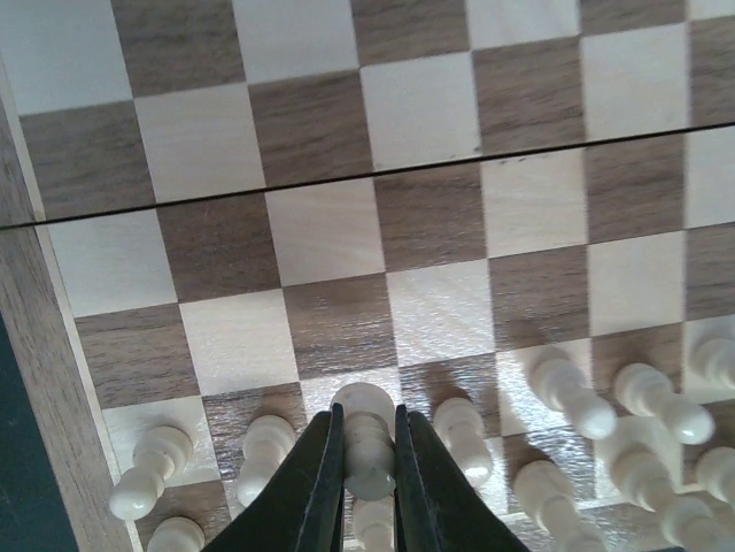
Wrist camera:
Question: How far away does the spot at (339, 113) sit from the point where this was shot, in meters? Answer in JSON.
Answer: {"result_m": 0.122}

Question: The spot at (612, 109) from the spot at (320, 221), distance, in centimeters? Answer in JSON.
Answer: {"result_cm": 8.8}

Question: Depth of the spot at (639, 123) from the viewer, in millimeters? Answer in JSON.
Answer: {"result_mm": 127}

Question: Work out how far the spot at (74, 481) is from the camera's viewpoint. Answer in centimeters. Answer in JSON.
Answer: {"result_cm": 14.0}

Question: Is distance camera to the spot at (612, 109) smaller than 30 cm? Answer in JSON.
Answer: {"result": true}

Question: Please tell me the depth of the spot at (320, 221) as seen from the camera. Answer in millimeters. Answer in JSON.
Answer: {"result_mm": 128}

